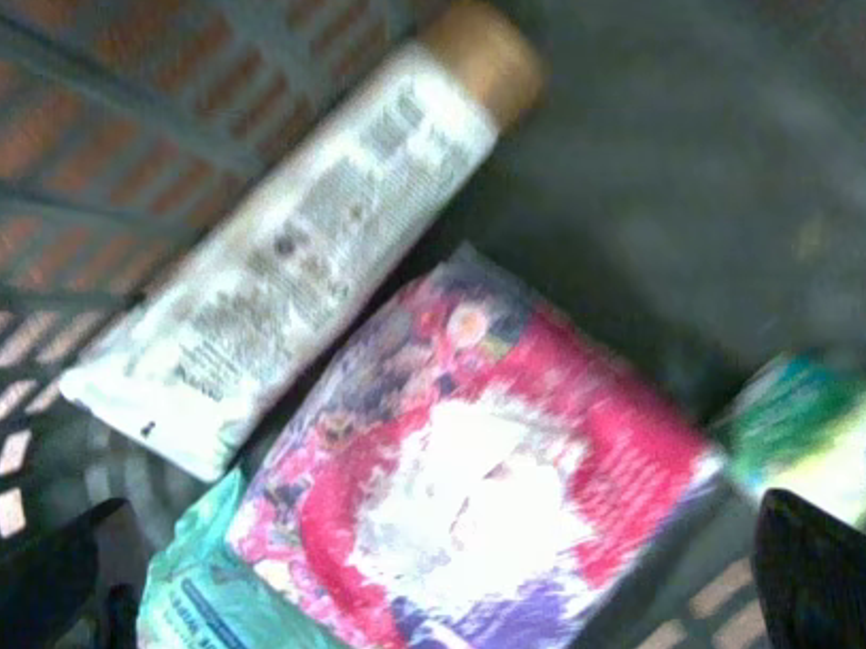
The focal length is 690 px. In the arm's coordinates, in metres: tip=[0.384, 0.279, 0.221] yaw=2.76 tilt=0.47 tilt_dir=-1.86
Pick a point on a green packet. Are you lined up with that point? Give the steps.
Green packet: at (222, 624)
Spot straight below the gripper: (468, 394)
Offset right in the image: about -0.091 m
Offset up in the image: about -0.090 m
Image right, in the arm's axes = (cos(yaw), sin(yaw)) = (cos(2.76), sin(2.76)) = (-0.928, 0.372)
Image up, in the arm's axes = (-sin(yaw), cos(yaw)) = (-0.372, -0.928)
Move = offset right * image right + offset up * image up = -0.091 * (-0.928, 0.372) + (-0.090) * (-0.372, -0.928) = (0.118, 0.050) m
Goal = tip + move = (0.384, 0.279) + (0.118, 0.050) = (0.502, 0.329) m
Length of the move = sqrt(0.118^2 + 0.050^2) = 0.128 m
Lined up (within 0.02 m)? 0.128 >= 0.02, so no
